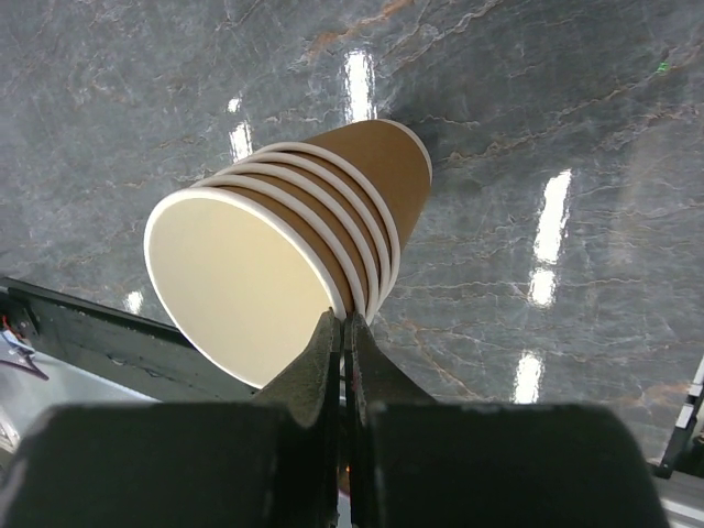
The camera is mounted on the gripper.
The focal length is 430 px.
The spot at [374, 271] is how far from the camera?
154 millimeters from the camera.
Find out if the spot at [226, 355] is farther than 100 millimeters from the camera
yes
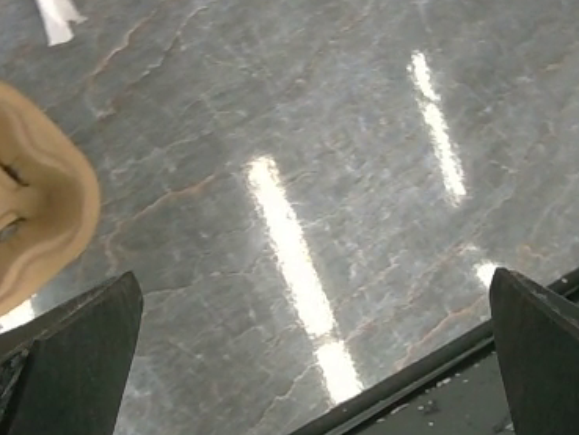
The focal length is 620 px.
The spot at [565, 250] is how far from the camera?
502 millimeters from the camera.
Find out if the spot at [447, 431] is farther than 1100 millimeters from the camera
no
